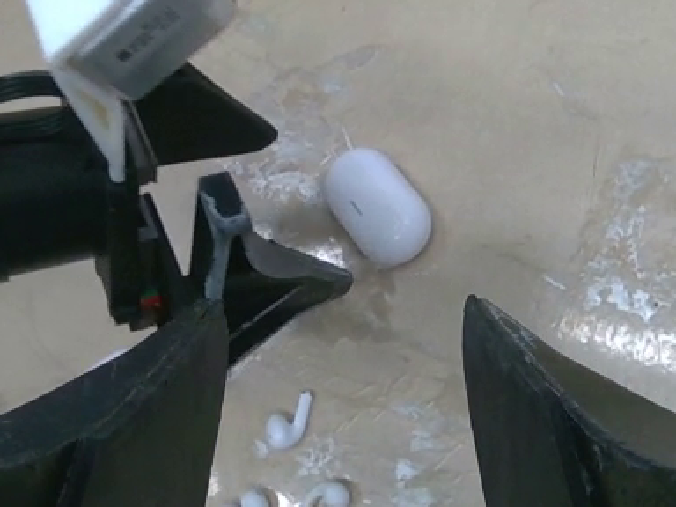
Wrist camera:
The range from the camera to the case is 0.339 metres.
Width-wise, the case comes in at 0.040 metres.
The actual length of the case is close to 0.067 metres.
